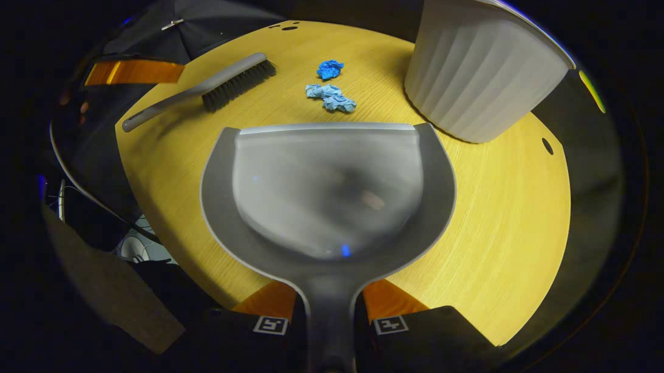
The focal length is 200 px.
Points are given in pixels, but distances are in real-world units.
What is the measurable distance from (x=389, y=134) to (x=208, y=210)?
184 millimetres

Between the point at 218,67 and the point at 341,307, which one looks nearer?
the point at 341,307

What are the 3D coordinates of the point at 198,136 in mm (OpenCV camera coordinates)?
(-225, -96, 263)

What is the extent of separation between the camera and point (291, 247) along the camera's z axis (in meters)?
0.16

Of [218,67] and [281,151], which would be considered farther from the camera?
[218,67]

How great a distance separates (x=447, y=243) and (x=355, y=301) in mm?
156

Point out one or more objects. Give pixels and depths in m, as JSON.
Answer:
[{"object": "grey dustpan", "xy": [326, 186], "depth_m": 0.179}, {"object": "broom", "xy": [204, 90], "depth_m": 0.224}]

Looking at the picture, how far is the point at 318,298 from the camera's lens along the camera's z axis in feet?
0.34

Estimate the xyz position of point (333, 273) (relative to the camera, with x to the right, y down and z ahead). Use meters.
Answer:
(0.002, 0.073, 0.130)

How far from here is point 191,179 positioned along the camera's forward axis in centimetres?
23.4

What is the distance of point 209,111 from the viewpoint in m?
0.28

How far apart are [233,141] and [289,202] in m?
0.10

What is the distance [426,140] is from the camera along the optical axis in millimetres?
175

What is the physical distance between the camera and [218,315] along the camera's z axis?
0.06m

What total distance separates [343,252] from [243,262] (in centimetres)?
8.4

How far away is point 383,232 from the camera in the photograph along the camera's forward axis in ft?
0.54

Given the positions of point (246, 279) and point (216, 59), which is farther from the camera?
point (216, 59)

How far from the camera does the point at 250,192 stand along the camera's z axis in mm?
175
